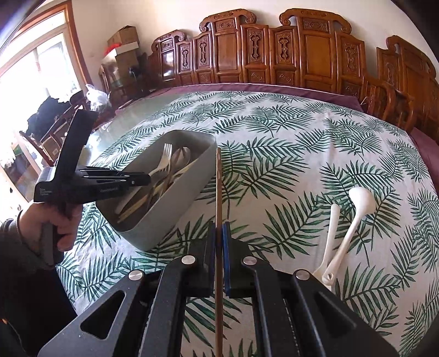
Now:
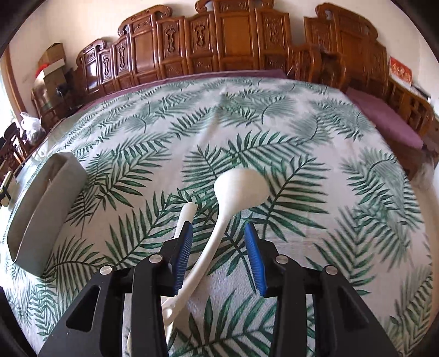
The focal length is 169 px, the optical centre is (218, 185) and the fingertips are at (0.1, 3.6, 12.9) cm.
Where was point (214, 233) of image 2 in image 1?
[352, 226]
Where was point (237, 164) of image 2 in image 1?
[355, 184]
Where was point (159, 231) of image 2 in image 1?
[314, 220]
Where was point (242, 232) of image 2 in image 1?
[362, 229]
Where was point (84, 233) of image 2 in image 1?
[231, 213]
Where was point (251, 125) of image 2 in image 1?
[357, 155]
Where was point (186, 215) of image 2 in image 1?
[336, 213]
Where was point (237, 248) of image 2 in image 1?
[361, 238]
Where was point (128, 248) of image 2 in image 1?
[290, 231]
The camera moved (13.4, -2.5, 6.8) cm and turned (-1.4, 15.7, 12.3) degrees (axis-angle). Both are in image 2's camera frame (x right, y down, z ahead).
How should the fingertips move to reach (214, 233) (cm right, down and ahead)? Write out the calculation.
In image 1: (352, 226)
Lens distortion: too large to triangulate
Depth ≈ 13.8 cm
Right of the camera = (x - centre x) * depth / focal length = (214 - 218) * 13.8 / 169 = -0.3 cm
Down from the camera = (y - centre y) * depth / focal length = (233 - 185) * 13.8 / 169 = 3.9 cm
Offset = (right, down, depth) - fingertips = (-0.3, 3.9, 13.8) - (0.1, 3.6, 12.9) = (-0.4, 0.3, 0.9) cm
Between the fingers? maybe
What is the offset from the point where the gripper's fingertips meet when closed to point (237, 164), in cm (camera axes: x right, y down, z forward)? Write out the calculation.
In image 1: (355, 184)
Lens distortion: too large to triangulate
Depth ≈ 19.8 cm
Right of the camera = (x - centre x) * depth / focal length = (237 - 218) * 19.8 / 169 = 2.2 cm
Down from the camera = (y - centre y) * depth / focal length = (164 - 185) * 19.8 / 169 = -2.5 cm
Offset = (right, down, depth) - fingertips = (2.2, -2.5, 19.8) - (0.1, 3.6, 12.9) = (2.1, -6.1, 6.9) cm
Between the fingers? no
